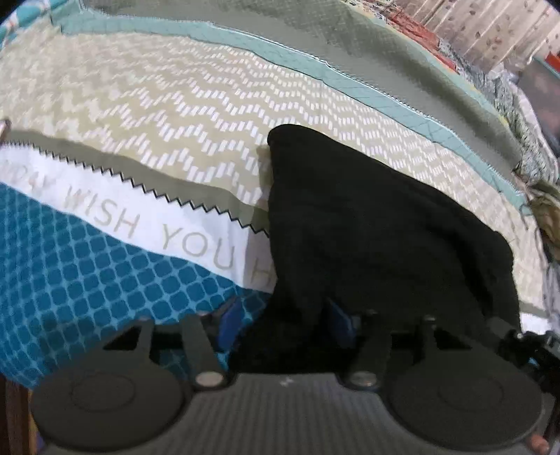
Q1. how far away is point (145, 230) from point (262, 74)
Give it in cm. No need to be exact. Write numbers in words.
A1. twenty-five centimetres

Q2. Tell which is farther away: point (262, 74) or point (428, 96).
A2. point (428, 96)

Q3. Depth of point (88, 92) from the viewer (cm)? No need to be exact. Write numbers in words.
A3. seventeen centimetres

